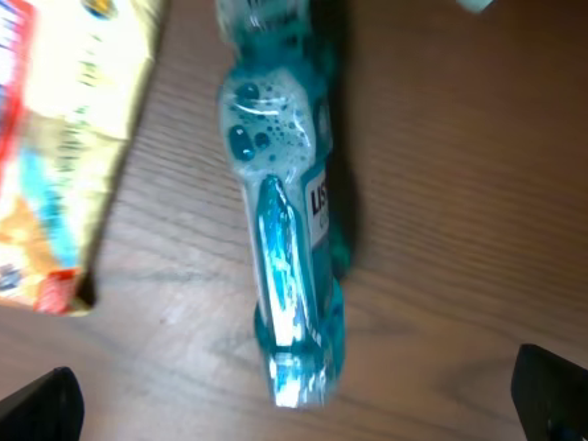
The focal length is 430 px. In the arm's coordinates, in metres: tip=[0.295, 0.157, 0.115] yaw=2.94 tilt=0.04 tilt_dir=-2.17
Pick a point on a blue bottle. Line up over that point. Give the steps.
Blue bottle: pixel (284, 250)
Where the gripper would land: (280, 262)
Gap right in the picture ≈ 0.002 m
Gap up in the picture ≈ 0.005 m
Picture right, in the arm's axes = (cos(yaw), sin(yaw)) = (cos(2.94), sin(2.94)) = (-0.980, 0.200)
Picture up, in the arm's axes = (-sin(yaw), cos(yaw)) = (-0.200, -0.980)
Move = gap right * picture right + gap up * picture up = 0.002 * (-0.980, 0.200) + 0.005 * (-0.200, -0.980) = (-0.003, -0.004) m
New position = tip + move = (0.295, 0.157) + (-0.003, -0.004) = (0.292, 0.153) m
Length of the move = sqrt((-0.003)^2 + (-0.004)^2) = 0.005 m
Lined up to begin with (within 0.02 m)? 0.005 < 0.02, so yes
